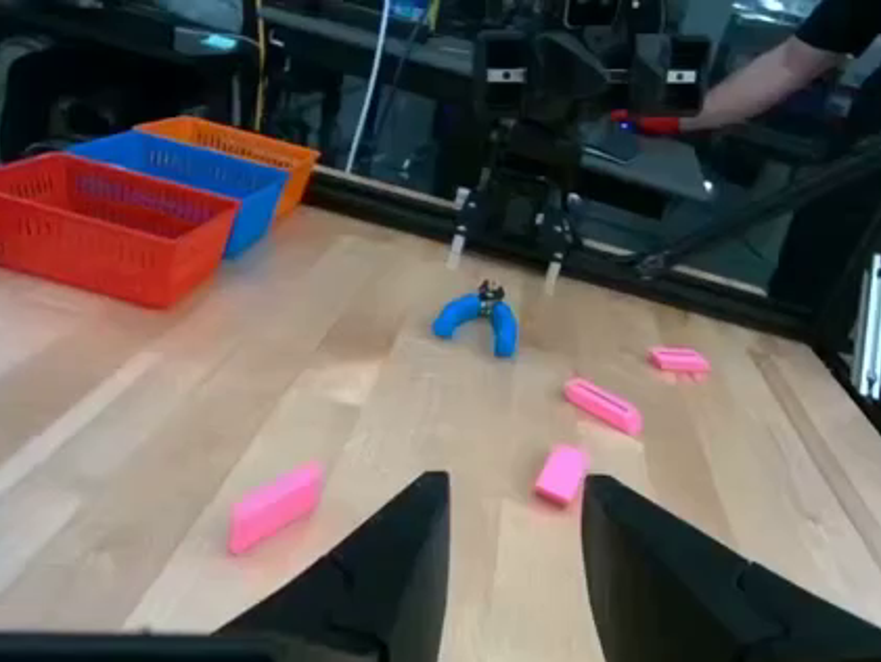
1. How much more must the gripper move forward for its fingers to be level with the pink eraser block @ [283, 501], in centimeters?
17.9 centimeters.
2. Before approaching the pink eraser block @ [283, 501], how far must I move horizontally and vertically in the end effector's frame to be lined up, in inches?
Left: 3.5 inches and down: 4.0 inches.
